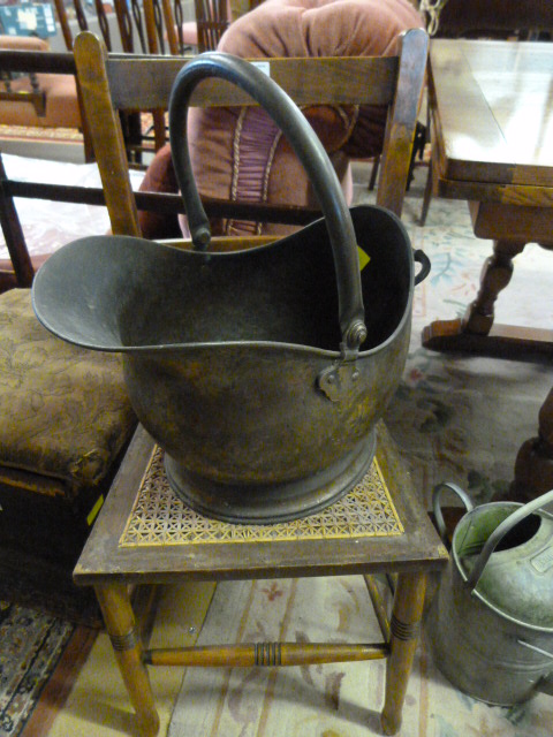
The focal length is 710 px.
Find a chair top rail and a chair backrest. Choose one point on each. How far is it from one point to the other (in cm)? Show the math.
Chair top rail: pixel (286, 73), depth ≈ 90.2 cm
Chair backrest: pixel (296, 81), depth ≈ 90.6 cm
Gap in the image plane ≈ 1.6 cm
Depth gap = 90.6 - 90.2 = 0.4 cm
Straight-line distance = √(gap in the image plane² + depth gap²) = √(1.6² + 0.4²) = 1.6 cm
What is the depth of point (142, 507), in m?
0.80
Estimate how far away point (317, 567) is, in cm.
74.3
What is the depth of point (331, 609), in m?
1.12
